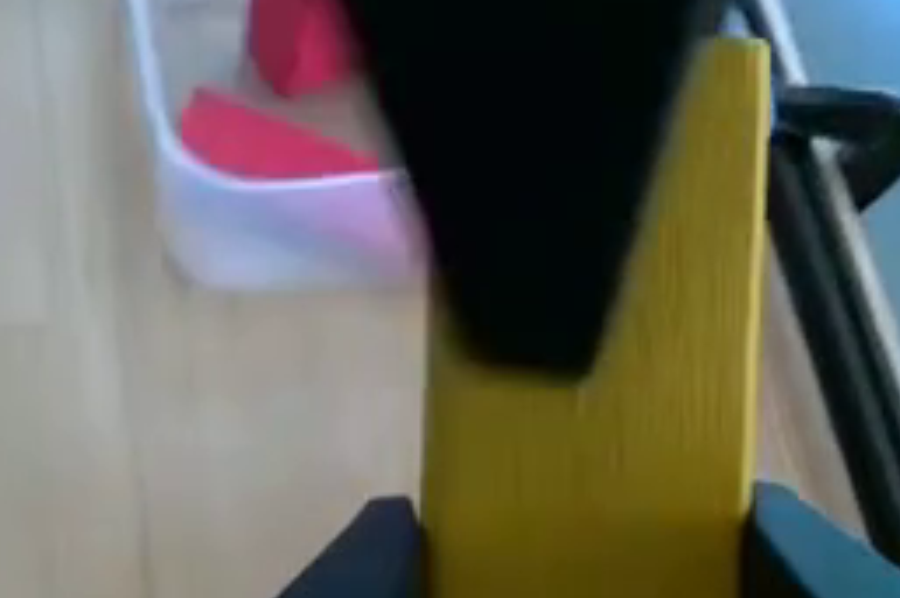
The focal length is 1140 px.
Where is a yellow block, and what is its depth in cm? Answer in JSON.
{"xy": [586, 484], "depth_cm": 9.7}
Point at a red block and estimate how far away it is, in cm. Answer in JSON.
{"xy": [299, 26], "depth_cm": 38.7}
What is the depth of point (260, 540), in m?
0.350
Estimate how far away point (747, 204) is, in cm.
9.6
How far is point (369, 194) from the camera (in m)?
0.322
